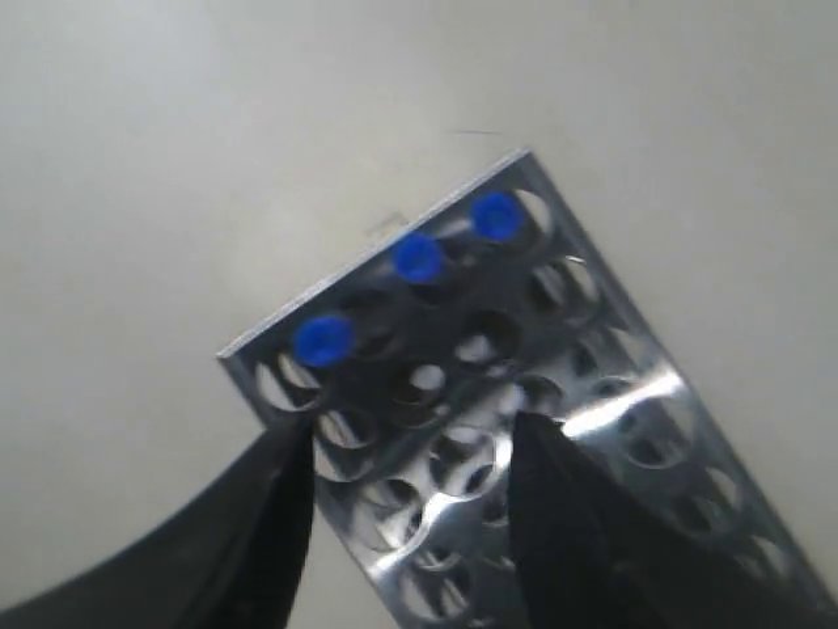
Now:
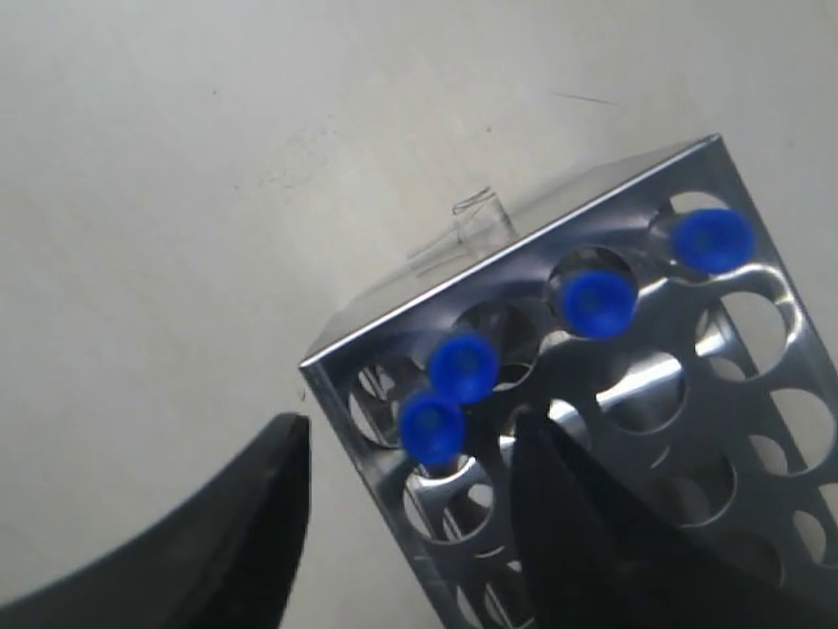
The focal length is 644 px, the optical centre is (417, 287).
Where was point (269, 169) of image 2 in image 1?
[213, 216]
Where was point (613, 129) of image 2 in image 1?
[498, 155]
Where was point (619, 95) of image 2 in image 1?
[500, 127]
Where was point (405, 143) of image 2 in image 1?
[325, 183]
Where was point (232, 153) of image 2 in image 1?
[181, 206]
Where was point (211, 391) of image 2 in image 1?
[177, 408]
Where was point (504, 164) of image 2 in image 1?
[410, 193]
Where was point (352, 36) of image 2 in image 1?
[273, 101]
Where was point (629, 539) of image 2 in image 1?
on the gripper
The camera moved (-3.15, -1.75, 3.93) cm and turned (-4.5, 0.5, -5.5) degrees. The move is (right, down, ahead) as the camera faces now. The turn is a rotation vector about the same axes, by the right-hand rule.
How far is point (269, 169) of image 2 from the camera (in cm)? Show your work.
Same point in image 1: (213, 216)
Lens distortion: small
Without the rotation = (213, 216) rotated by (4.5, -0.5, 5.5) degrees = (214, 144)
Disparity in x = 214 - 269 = -55 px
Pixels from centre = 214 - 417 = -203 px
Depth = (focal length * move right - pixels from centre * move ahead) / disparity = (644 * (-3.15) - (-203) * 3.93) / (-55) = (-2028.6 - (-797.79)) / (-55) = -1230.81 / (-55) = 22.4 cm
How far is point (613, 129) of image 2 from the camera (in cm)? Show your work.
Same point in image 1: (498, 155)
Lens distortion: small
Without the rotation = (498, 155) rotated by (4.5, -0.5, 5.5) degrees = (509, 110)
Disparity in x = 509 - 613 = -104 px
Pixels from centre = 509 - 417 = 92 px
Depth = (focal length * move right - pixels from centre * move ahead) / disparity = (644 * (-3.15) - 92 * 3.93) / (-104) = (-2028.6 - 361.56) / (-104) = -2390.16 / (-104) = 23.0 cm
